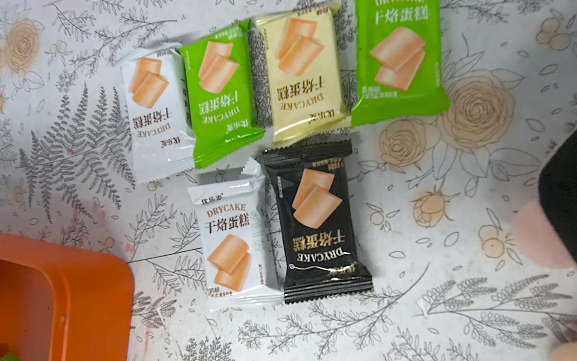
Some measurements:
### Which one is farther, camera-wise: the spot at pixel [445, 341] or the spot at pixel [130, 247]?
The spot at pixel [130, 247]

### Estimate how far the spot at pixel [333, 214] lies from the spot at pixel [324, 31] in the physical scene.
0.101 metres

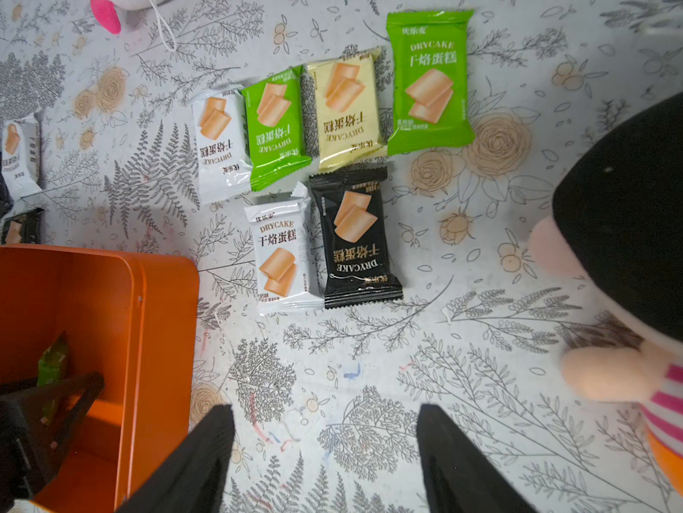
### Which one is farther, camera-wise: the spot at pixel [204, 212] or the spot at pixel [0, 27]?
The spot at pixel [0, 27]

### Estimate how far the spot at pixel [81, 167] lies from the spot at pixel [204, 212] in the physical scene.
0.172 metres

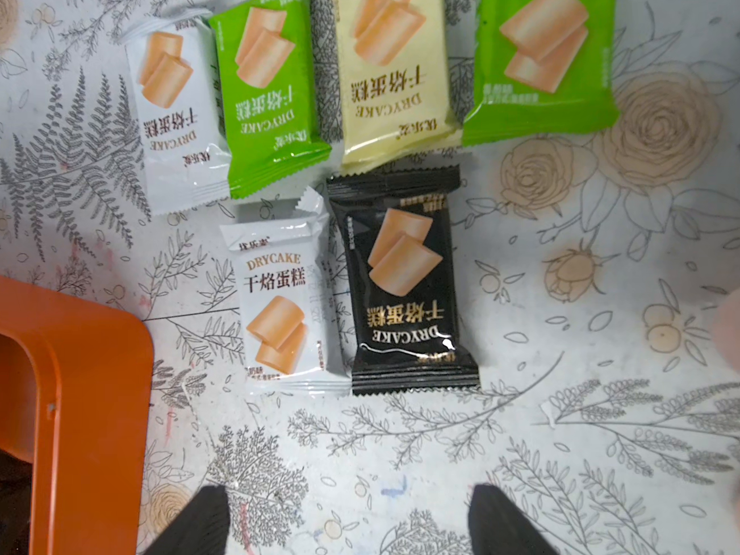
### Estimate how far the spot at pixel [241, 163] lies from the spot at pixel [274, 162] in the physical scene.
0.017 metres

